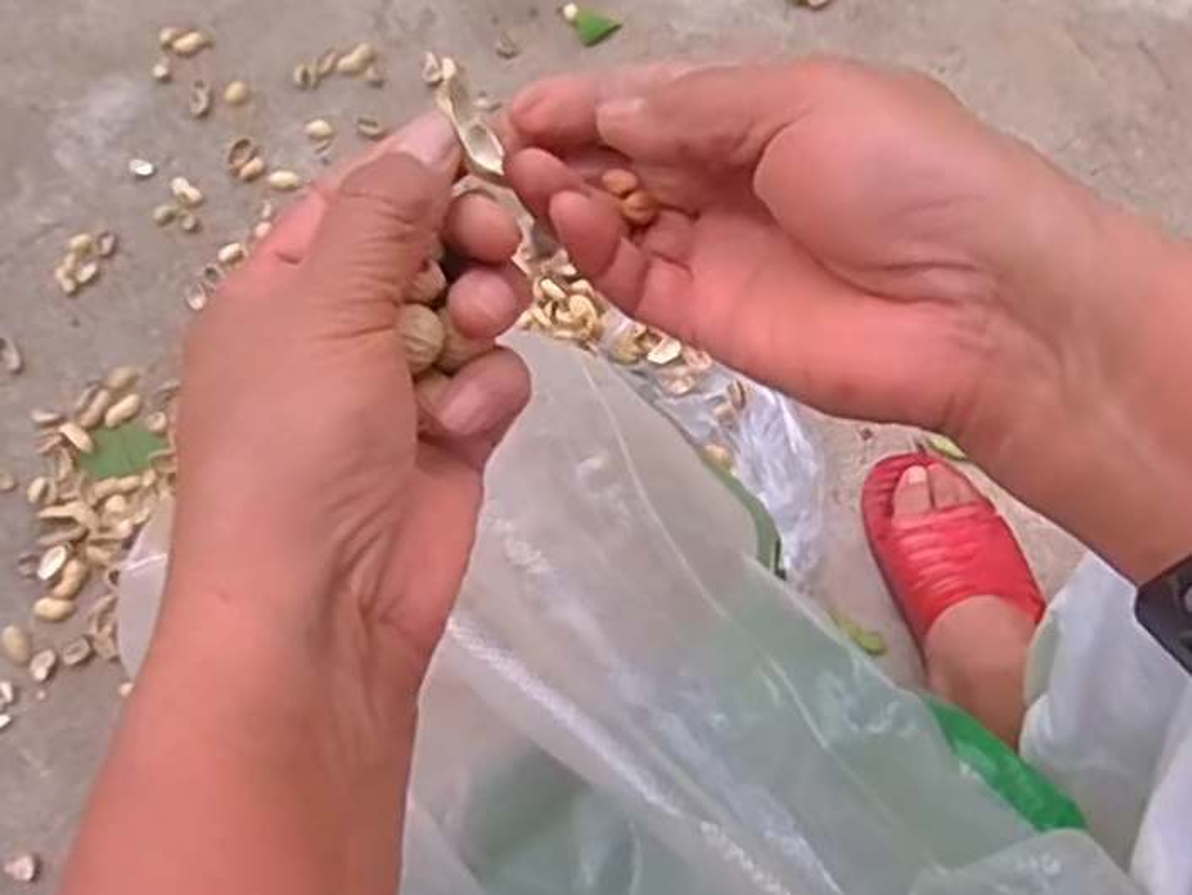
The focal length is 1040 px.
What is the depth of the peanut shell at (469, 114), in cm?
25.2
